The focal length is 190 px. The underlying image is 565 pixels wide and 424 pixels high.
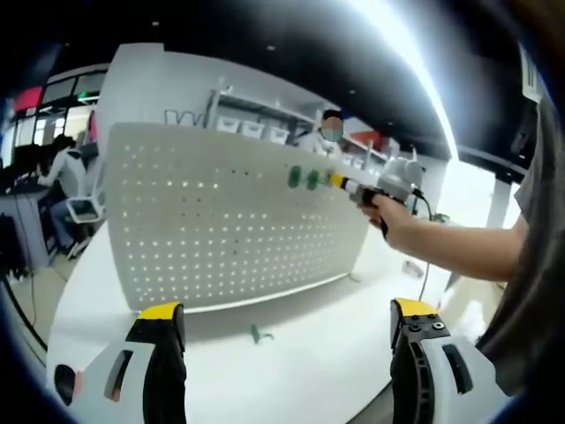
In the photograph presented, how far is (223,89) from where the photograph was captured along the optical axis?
5.819ft

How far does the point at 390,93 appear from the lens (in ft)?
7.440

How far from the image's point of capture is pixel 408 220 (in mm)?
242

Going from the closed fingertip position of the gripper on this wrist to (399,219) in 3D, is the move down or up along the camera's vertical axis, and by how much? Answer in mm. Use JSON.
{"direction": "up", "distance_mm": 45}

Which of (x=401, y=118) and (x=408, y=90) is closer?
(x=408, y=90)

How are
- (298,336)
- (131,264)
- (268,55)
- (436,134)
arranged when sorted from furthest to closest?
(436,134), (268,55), (298,336), (131,264)

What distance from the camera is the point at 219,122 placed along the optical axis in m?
1.847

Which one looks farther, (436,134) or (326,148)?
(436,134)

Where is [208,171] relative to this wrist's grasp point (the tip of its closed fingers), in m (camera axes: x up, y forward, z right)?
(0.121, 0.153, -0.120)

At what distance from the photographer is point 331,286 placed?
0.565m

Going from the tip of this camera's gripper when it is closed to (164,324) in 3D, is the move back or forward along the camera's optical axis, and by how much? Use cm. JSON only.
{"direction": "back", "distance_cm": 5.6}

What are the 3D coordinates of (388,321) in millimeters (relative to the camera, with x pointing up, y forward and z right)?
(-304, 419, 299)

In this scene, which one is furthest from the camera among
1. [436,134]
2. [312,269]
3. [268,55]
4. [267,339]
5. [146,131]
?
[436,134]

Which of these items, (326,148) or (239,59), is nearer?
(326,148)

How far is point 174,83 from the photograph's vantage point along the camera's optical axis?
5.837ft

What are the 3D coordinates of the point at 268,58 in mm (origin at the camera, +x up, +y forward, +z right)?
(2309, 2031, -243)

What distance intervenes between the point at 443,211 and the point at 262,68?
5.046 meters

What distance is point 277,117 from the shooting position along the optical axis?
8.611ft

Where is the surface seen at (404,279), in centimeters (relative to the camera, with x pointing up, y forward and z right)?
(-27.9, 66.8, 52.4)

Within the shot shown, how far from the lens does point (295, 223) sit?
0.417 metres

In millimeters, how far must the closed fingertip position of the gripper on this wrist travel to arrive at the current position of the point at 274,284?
354

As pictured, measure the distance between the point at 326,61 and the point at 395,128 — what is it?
8.491ft

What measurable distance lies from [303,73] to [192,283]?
10.454ft

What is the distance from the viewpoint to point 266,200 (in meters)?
0.356

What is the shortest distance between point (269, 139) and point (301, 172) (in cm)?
203.4

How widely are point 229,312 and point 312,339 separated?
199mm

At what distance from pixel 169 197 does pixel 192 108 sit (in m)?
2.623
